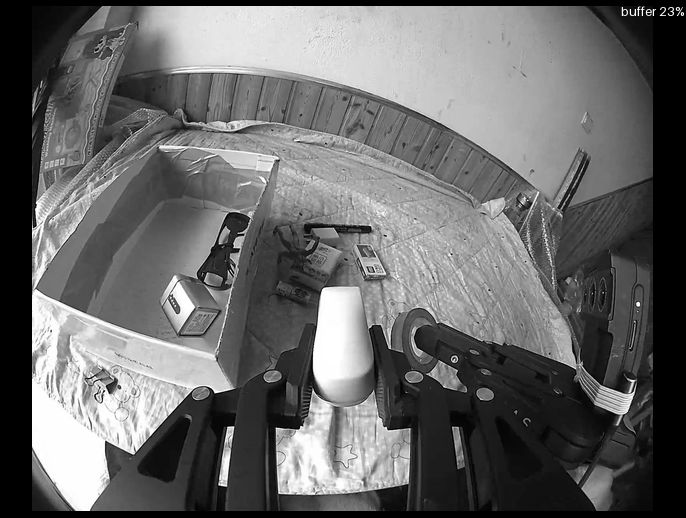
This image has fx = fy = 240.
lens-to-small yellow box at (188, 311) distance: 20 cm
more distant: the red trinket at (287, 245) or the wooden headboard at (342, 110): The wooden headboard
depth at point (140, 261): 26 cm
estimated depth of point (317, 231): 39 cm
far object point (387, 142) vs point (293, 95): Point (387, 142)
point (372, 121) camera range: 64 cm
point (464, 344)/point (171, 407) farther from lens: Point (171, 407)
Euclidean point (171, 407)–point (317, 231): 33 cm
